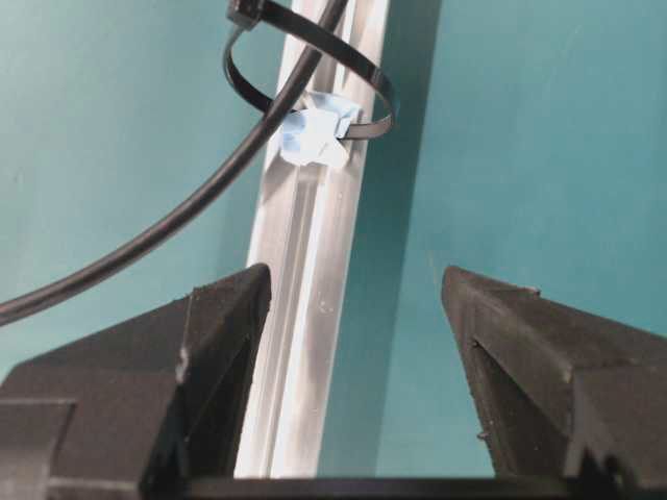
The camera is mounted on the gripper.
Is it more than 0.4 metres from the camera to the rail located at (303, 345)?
no
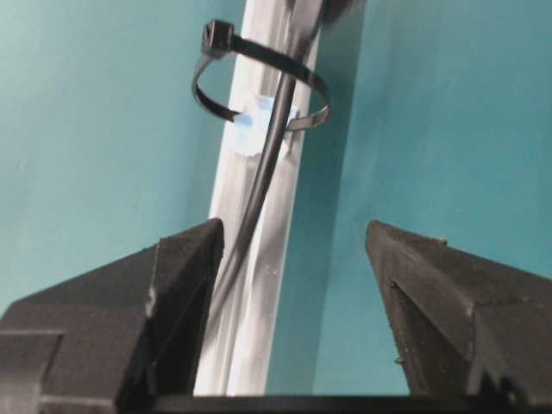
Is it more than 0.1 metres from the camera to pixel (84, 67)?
yes
